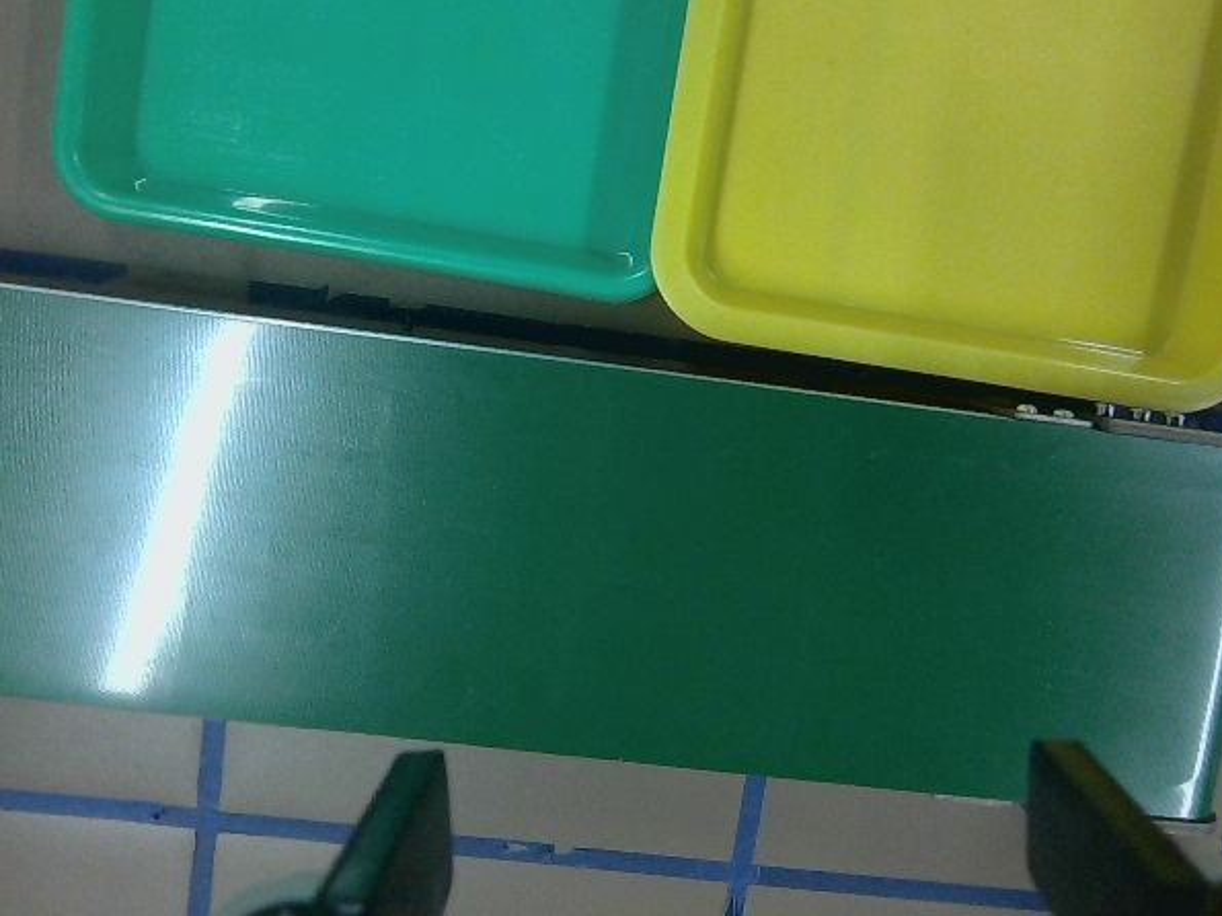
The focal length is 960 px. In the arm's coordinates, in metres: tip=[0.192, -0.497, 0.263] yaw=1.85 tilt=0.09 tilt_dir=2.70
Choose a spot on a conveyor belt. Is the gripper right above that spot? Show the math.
Conveyor belt: at (619, 547)
Where the gripper would land: (665, 553)
Gap right in the picture: about -0.017 m
Gap up in the picture: about 0.003 m
Picture right, in the arm's axes = (cos(yaw), sin(yaw)) = (cos(1.85), sin(1.85)) = (-0.276, 0.961)
Picture up, in the arm's axes = (-sin(yaw), cos(yaw)) = (-0.961, -0.276)
Move = gap right * picture right + gap up * picture up = -0.017 * (-0.276, 0.961) + 0.003 * (-0.961, -0.276) = (0.002, -0.017) m
Target = tip + move = (0.192, -0.497) + (0.002, -0.017) = (0.194, -0.514) m
Length of the move = sqrt(0.002^2 + (-0.017)^2) = 0.017 m
Lined up (within 0.02 m)? 0.017 < 0.02, so yes
